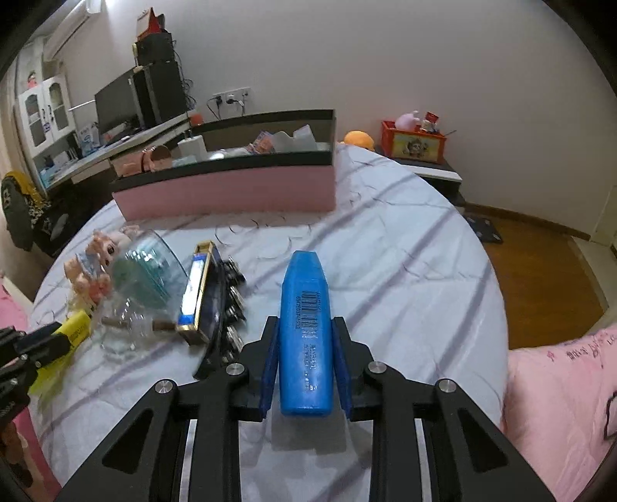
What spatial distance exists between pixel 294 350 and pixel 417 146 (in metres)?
1.224

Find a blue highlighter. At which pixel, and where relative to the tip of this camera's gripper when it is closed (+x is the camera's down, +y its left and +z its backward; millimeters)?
(304, 331), offset (-6, 1, 23)

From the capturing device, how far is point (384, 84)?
0.941m

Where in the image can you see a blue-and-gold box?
(196,290)

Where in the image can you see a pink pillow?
(558,386)

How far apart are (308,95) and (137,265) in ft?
4.312

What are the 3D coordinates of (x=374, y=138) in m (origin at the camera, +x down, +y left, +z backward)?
(-0.719, -0.404, -1.182)

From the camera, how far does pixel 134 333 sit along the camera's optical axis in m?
0.127

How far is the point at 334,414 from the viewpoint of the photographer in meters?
0.097

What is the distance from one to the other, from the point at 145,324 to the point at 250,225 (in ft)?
0.402

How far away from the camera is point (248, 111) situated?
1.151 m

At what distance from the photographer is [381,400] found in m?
0.064

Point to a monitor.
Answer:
(115, 108)

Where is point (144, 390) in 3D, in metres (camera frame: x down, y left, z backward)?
(0.076, 0.097, -0.105)

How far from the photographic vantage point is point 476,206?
1.316 metres

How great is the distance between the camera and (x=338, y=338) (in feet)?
0.333

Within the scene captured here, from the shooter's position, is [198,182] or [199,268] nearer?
[199,268]

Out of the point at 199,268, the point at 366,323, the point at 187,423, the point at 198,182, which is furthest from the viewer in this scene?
the point at 198,182

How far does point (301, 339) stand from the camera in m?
0.104

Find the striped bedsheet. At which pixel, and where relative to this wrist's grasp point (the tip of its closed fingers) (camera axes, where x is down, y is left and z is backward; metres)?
(385, 270), offset (-0.033, -0.055, -0.028)

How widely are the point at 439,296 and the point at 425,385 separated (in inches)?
3.33
